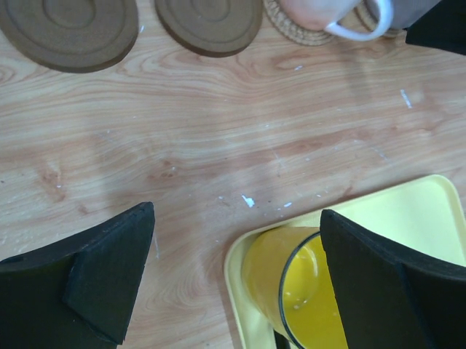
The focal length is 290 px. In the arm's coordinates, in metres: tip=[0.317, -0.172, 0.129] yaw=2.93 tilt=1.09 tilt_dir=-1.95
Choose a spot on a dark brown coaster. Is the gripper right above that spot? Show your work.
Dark brown coaster: pixel (214, 28)
Going straight down, the gripper lands at: (198, 220)
Error right in the image ≈ 0.003 m
Error up in the image ≈ 0.186 m
Image right, in the arm's axes = (cos(yaw), sin(yaw)) = (cos(2.93), sin(2.93)) = (-0.978, 0.210)
Image up, in the arm's axes = (-sin(yaw), cos(yaw)) = (-0.210, -0.978)
Move = error right * image right + error up * image up = 0.003 * (-0.978, 0.210) + 0.186 * (-0.210, -0.978) = (-0.042, -0.181) m
New position = tip + move = (0.317, -0.172) + (-0.042, -0.181) = (0.275, -0.353) m
Distance to move = sqrt((-0.042)^2 + (-0.181)^2) = 0.186 m
Lined up (within 0.02 m)? 0.186 >= 0.02, so no
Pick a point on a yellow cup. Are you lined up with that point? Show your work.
Yellow cup: pixel (275, 275)
Going straight down, the gripper lands at: (198, 220)
Error right in the image ≈ 0.041 m
Error up in the image ≈ -0.038 m
Image right, in the arm's axes = (cos(yaw), sin(yaw)) = (cos(2.93), sin(2.93)) = (-0.978, 0.210)
Image up, in the arm's axes = (-sin(yaw), cos(yaw)) = (-0.210, -0.978)
Move = error right * image right + error up * image up = 0.041 * (-0.978, 0.210) + (-0.038) * (-0.210, -0.978) = (-0.032, 0.046) m
New position = tip + move = (0.317, -0.172) + (-0.032, 0.046) = (0.285, -0.126) m
Distance to move = sqrt((-0.032)^2 + 0.046^2) = 0.056 m
Lined up (within 0.02 m)? 0.056 >= 0.02, so no
